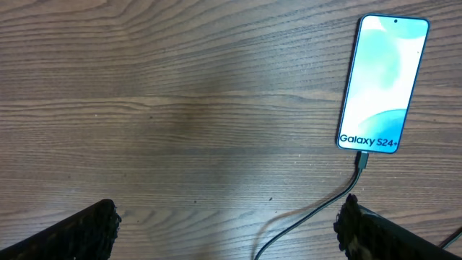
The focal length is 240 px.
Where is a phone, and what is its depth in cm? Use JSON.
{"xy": [392, 35], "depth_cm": 26.3}
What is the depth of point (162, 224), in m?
0.34
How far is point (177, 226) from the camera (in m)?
0.34
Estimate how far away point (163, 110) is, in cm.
30.4
